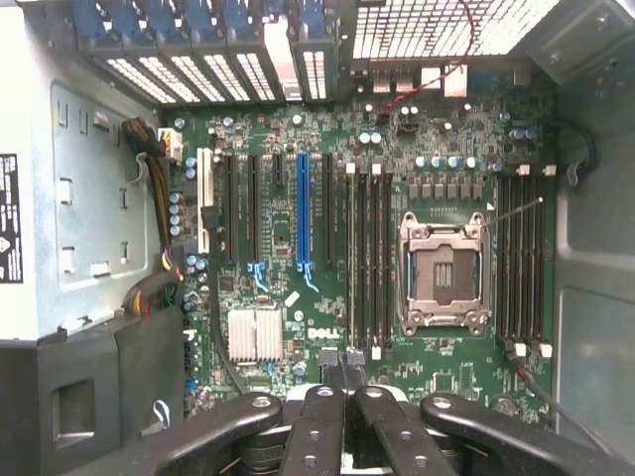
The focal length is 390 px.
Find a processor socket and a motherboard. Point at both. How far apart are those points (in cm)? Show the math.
Processor socket: at (444, 260), depth ≈ 32.6 cm
Motherboard: at (387, 230), depth ≈ 32.9 cm
Difference across the image ≈ 5.3 cm
Depth difference = 32.9 - 32.6 = 0.3 cm
Distance = √(difference across the image² + depth difference²) = √(5.3² + 0.3²) = 5.3 cm
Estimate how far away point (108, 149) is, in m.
0.261
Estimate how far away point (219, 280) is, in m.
0.339
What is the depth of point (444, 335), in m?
0.332
